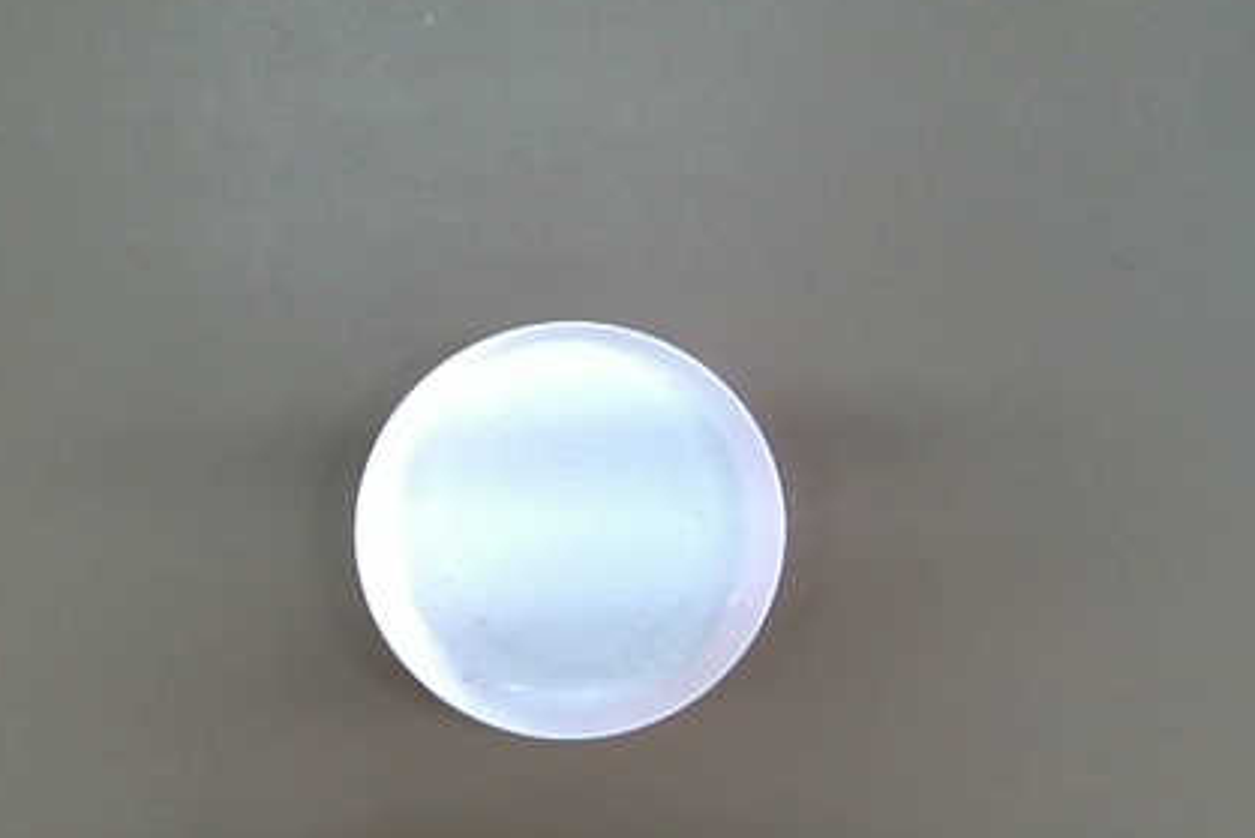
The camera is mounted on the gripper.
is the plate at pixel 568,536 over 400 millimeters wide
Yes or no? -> no
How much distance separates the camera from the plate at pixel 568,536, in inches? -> Estimated at 20.4 inches.
